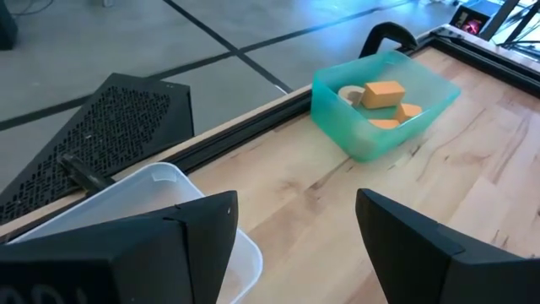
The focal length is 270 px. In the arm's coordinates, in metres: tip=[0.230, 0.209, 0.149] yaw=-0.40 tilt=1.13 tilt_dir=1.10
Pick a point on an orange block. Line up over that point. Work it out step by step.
Orange block: pixel (385, 92)
Going straight down, the gripper lands: below the image
Offset right in the image ~ 0.178 m
Offset up in the image ~ 0.297 m
Image right, in the arm's axes = (cos(yaw), sin(yaw)) = (cos(-0.40), sin(-0.40)) = (0.921, -0.389)
Image up, in the arm's axes = (-sin(yaw), cos(yaw)) = (0.389, 0.921)
Move = offset right * image right + offset up * image up = 0.178 * (0.921, -0.389) + 0.297 * (0.389, 0.921) = (0.279, 0.204) m
Target = tip + move = (0.230, 0.209) + (0.279, 0.204) = (0.509, 0.413) m
Length of the move = sqrt(0.279**2 + 0.204**2) = 0.346 m
Lined up before moving (within 0.02 m)? 0.346 >= 0.02, so no
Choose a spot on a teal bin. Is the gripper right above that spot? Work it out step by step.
Teal bin: pixel (364, 140)
Going straight down, the gripper lands: below the image
Offset right in the image ~ 0.114 m
Offset up in the image ~ 0.174 m
Image right, in the arm's axes = (cos(yaw), sin(yaw)) = (cos(-0.40), sin(-0.40)) = (0.921, -0.389)
Image up, in the arm's axes = (-sin(yaw), cos(yaw)) = (0.389, 0.921)
Move = offset right * image right + offset up * image up = 0.114 * (0.921, -0.389) + 0.174 * (0.389, 0.921) = (0.173, 0.116) m
Target = tip + move = (0.230, 0.209) + (0.173, 0.116) = (0.403, 0.325) m
Length of the move = sqrt(0.173**2 + 0.116**2) = 0.208 m
Lined up (within 0.02 m)? 0.208 >= 0.02, so no
